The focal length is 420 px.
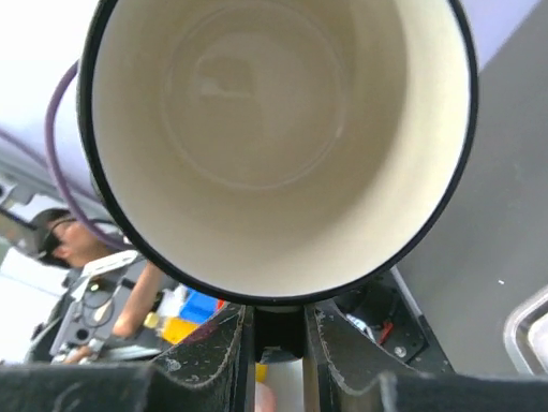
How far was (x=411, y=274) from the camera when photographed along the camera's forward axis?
0.61m

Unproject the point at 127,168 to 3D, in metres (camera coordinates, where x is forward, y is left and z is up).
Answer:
(0.102, 0.035, 0.009)

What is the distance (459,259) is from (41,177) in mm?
721

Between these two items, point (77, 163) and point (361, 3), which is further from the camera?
point (77, 163)

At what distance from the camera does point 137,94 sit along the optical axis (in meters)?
0.11

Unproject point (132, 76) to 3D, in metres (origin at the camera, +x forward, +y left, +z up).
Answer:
(0.105, 0.034, 0.031)

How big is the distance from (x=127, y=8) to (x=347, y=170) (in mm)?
72

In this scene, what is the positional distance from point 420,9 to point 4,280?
378.6 cm

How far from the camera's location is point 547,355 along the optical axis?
0.38 m

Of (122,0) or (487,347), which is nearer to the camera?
(122,0)

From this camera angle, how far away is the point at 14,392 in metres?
0.03

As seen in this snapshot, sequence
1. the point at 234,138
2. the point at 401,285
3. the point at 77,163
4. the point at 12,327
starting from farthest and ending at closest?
1. the point at 12,327
2. the point at 77,163
3. the point at 401,285
4. the point at 234,138

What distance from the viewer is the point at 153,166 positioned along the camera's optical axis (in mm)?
115

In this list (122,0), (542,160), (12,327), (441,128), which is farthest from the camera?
(12,327)

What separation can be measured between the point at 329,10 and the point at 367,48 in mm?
15

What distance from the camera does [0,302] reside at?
10.314ft

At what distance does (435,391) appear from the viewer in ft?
0.10

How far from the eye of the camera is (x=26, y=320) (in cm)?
314.5

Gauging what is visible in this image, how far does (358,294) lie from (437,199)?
0.48m

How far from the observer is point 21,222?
2.369 ft

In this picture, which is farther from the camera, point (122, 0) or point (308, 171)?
point (308, 171)

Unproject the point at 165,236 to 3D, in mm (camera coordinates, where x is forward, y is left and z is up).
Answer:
(104, 26, -8)

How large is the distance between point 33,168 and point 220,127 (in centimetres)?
77.0
